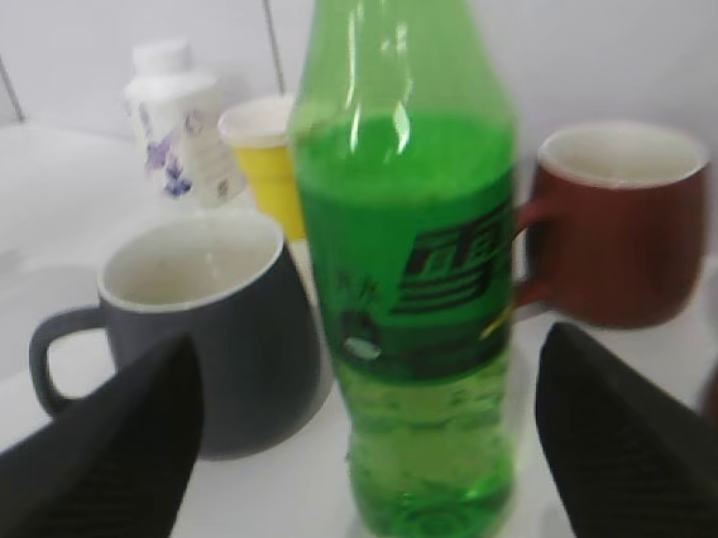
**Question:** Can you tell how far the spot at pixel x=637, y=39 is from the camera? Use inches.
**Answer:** 13.8in, roughly.

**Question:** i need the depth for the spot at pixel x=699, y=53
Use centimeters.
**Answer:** Its depth is about 33.6cm.

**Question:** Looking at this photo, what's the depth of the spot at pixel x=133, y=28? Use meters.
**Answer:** About 0.572m.

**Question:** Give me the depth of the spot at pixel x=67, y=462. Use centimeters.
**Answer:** Estimated at 7.9cm.

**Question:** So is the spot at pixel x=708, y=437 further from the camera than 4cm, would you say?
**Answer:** Yep

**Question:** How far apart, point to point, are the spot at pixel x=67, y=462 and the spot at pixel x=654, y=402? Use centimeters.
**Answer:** 7.9cm

